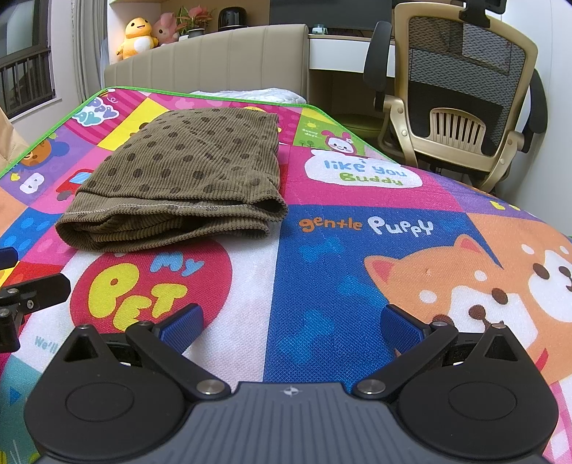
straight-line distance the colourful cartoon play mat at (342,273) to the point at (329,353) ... 2.5 in
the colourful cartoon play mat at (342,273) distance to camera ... 7.2 in
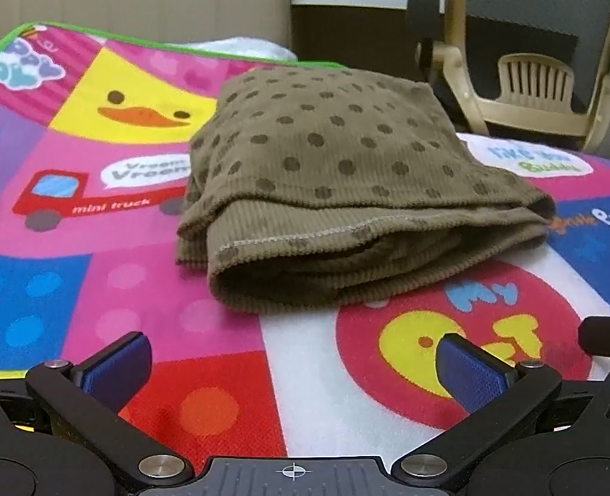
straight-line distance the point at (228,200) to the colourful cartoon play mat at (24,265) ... 5.5 in
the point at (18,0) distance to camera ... 43.5 in
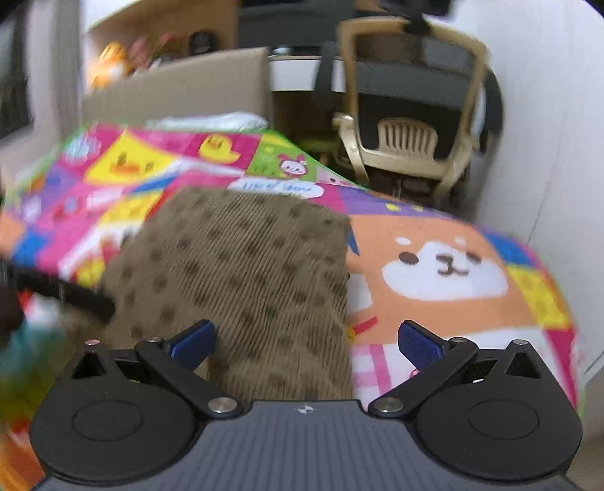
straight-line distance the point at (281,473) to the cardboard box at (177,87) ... 58.3 in
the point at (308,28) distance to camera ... 47.0 in
